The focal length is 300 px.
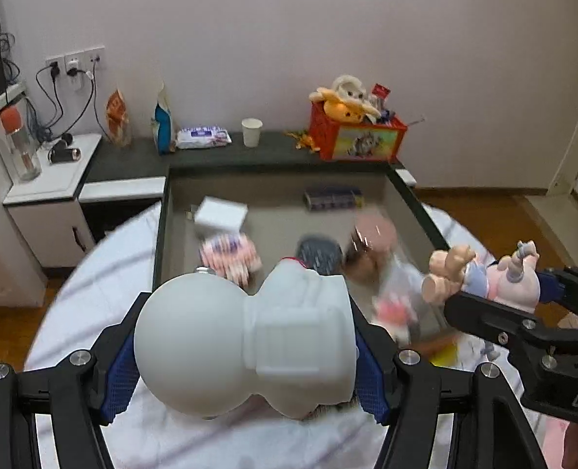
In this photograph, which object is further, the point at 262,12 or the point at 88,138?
the point at 88,138

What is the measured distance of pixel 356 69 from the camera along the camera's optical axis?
1.068m

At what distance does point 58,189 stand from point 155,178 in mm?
325

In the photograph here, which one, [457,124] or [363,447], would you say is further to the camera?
[457,124]

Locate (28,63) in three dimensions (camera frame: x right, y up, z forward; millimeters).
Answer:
(-938, 637, 655)

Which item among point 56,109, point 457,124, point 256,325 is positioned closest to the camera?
point 256,325

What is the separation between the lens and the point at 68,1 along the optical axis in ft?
1.858

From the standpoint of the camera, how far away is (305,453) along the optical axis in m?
0.186

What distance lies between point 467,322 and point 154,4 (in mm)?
1111

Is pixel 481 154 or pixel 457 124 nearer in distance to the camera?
pixel 457 124

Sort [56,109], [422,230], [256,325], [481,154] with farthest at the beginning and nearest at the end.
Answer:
[481,154]
[56,109]
[422,230]
[256,325]

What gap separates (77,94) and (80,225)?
50.6cm

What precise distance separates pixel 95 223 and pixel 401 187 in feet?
3.018

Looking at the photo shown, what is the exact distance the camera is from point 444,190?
1747 mm

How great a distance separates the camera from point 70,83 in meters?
0.779

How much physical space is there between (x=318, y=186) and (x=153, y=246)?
0.211 m

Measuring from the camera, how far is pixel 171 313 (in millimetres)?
75

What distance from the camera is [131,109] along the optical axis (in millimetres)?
948

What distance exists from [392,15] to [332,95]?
50.4 cm

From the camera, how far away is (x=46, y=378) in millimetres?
57

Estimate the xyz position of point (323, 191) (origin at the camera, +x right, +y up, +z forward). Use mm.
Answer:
(45, 53, 376)

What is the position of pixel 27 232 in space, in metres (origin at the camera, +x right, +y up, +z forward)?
(-0.905, -0.006, 0.760)

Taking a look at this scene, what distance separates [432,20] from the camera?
3.097 ft
